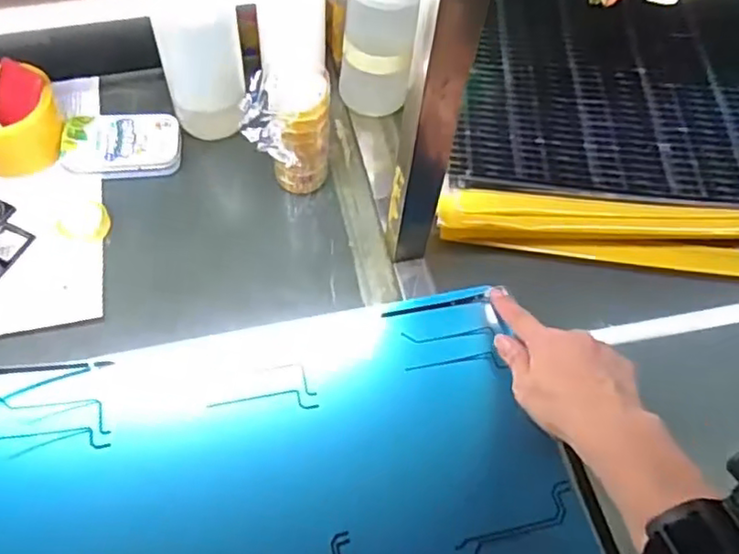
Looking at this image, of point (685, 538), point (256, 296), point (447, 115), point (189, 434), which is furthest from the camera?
point (256, 296)

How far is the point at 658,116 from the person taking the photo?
2.188 feet

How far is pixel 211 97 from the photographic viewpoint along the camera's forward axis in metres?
0.596

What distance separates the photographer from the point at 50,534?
17.11 inches

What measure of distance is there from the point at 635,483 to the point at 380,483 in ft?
0.580

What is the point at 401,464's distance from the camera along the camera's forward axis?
470 millimetres

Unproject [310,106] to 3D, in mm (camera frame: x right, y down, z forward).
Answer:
(-49, -141, 515)

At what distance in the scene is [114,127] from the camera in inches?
23.82

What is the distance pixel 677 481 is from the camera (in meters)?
0.346

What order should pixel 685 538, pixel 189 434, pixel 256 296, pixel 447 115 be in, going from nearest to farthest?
pixel 685 538 → pixel 447 115 → pixel 189 434 → pixel 256 296

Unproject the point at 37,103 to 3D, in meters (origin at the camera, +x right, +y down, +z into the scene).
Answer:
(-0.318, -0.167, 0.581)

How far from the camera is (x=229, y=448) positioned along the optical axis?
469mm

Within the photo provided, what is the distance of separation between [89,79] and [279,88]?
0.945 feet

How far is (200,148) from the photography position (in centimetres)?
62.2

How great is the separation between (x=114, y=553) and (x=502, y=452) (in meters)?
0.287

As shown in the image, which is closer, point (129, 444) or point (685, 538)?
point (685, 538)

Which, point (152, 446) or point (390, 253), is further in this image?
point (390, 253)

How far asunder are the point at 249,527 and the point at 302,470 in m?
0.054

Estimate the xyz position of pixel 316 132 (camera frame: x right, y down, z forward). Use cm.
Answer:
(-4.6, -12.7, 54.6)

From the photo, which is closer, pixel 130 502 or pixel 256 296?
pixel 130 502

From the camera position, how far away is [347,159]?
626mm

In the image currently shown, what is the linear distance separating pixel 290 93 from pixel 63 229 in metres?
0.244

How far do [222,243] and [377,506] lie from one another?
0.271 m
